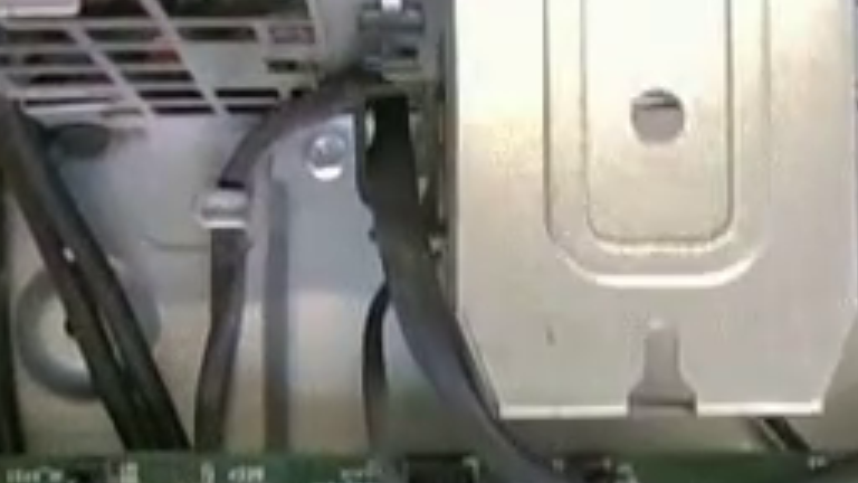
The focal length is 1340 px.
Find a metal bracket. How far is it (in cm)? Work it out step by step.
Pixel: (655, 206)
Endpoints: (457, 65), (852, 65)
Span in the image = 852 - 457 = 395 px
Physical span ≈ 4.7 cm
Distance from the camera = focal length * physical span / span in the image = 1340 * 4.7 / 395 = 15.9 cm
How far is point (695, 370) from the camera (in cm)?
15.9
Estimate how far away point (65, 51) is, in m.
0.198
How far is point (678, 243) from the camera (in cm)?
15.9
